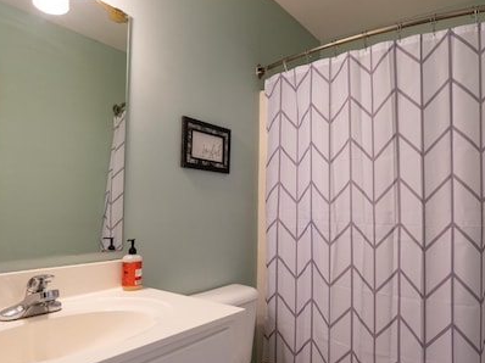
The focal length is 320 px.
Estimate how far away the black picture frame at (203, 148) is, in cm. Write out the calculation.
Endpoints: (182, 116), (228, 173)
Real size: about 34.9 cm
Size in the image = sqrt((228 - 182)^2 + (173 - 116)^2) = 73 px
Depth = focal length * real size / size in the image = 320 * 34.9 / 73 = 153.0 cm
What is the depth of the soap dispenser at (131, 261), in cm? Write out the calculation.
Endpoints: (131, 238), (131, 290)
Real size: about 18.9 cm
Size in the image = 290 - 238 = 52 px
Depth = focal length * real size / size in the image = 320 * 18.9 / 52 = 116.3 cm
